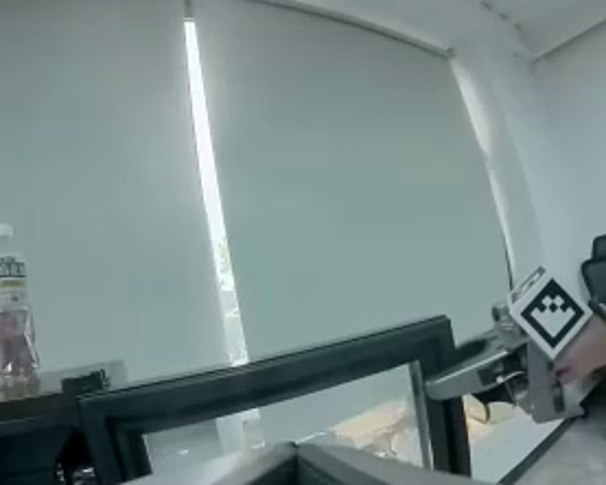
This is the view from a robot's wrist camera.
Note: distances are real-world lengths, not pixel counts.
Prompt: Work out how far the spot at (x=121, y=99) is from the spot at (x=497, y=333). Tell me briefly.
Response: Just about 131 cm.

Prompt: Estimate depth: the spot at (x=121, y=99). Tell me briefly.
Response: It's 108 cm away.

Prompt: How far is the spot at (x=405, y=245) located from the spot at (x=263, y=145)? Tell me briefly.
Response: Straight line: 77 cm.

Prompt: Determine the distance from the spot at (x=335, y=263) to the spot at (x=578, y=186). Tell me briefly.
Response: I'd say 231 cm.

Prompt: Farther one, the spot at (x=497, y=333) or the spot at (x=335, y=263)? Tell me briefly.
Response: The spot at (x=335, y=263) is further.

Prompt: What is the distance between the camera and the spot at (x=405, y=245)? Tell me briefly.
Response: 149 cm or so.

Prompt: What is the depth value of the spot at (x=578, y=186)? Tell me briefly.
Response: 223 cm.

